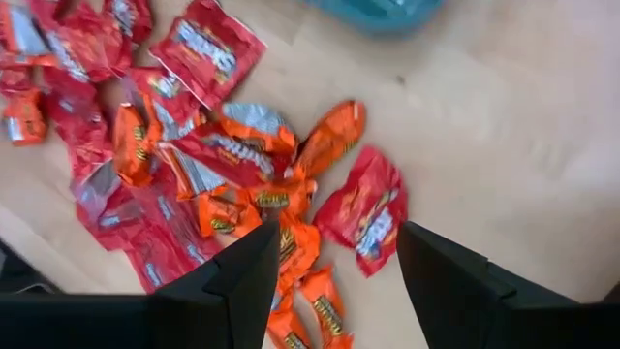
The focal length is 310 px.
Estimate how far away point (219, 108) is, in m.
0.268
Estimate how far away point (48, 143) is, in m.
0.351
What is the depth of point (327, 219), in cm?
24.6
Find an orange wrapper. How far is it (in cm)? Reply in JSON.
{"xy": [320, 291], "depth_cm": 25.1}
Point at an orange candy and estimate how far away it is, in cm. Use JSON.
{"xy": [24, 120], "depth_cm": 33.3}
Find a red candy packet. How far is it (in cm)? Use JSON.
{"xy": [360, 216], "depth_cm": 23.6}
